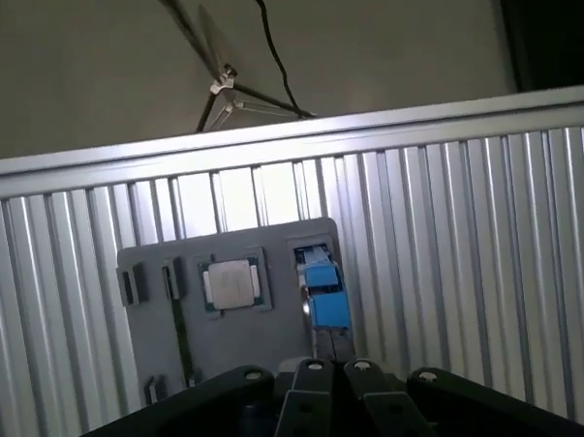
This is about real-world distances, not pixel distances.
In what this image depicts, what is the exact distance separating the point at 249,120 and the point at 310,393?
96.8 centimetres

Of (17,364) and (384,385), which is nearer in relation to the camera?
(384,385)

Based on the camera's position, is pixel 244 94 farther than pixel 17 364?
Yes

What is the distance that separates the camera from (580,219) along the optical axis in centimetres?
36.4

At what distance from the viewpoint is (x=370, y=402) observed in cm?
9.4

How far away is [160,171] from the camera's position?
35.9cm

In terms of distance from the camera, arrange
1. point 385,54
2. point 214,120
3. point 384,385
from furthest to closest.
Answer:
point 385,54
point 214,120
point 384,385

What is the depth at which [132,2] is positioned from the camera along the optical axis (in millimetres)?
1124

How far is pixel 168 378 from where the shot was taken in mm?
360

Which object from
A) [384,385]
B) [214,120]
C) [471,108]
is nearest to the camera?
[384,385]

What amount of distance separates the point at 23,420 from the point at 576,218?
22.46 inches

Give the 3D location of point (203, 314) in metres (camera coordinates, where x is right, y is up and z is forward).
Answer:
(-0.082, -0.090, 0.356)

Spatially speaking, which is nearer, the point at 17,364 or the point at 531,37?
the point at 17,364

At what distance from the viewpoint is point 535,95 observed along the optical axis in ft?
1.179

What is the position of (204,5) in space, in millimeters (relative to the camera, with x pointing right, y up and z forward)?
(-257, 631, 1128)

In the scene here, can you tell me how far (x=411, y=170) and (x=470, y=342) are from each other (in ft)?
0.583

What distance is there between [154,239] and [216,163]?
9.2 cm

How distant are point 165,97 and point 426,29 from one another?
81.2 centimetres

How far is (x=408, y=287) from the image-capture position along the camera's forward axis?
0.365m

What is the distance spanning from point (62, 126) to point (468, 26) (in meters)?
1.262

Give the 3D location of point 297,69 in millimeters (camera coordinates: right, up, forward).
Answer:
(17, 447, 1144)

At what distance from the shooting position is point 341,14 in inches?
44.94

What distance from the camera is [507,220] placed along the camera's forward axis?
364 mm
